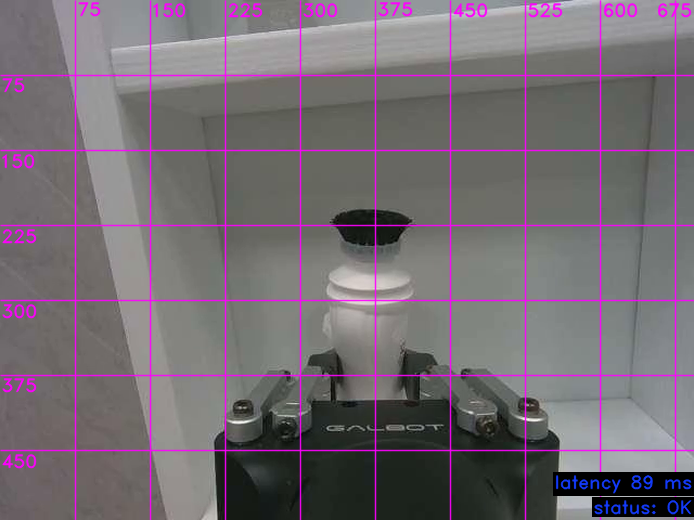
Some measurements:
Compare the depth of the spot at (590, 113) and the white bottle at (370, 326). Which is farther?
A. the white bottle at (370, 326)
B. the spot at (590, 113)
B
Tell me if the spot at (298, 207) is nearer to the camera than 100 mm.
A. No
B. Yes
A
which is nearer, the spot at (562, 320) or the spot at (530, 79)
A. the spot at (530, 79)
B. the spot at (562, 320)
A
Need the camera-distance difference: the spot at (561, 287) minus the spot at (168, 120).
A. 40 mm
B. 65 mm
B
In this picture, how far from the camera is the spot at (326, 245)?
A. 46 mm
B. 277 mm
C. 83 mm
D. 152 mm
B
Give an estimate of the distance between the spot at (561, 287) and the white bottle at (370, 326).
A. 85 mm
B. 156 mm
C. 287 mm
B
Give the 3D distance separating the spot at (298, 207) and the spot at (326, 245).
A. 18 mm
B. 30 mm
B
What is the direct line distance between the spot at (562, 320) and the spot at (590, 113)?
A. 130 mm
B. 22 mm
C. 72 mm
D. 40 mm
A
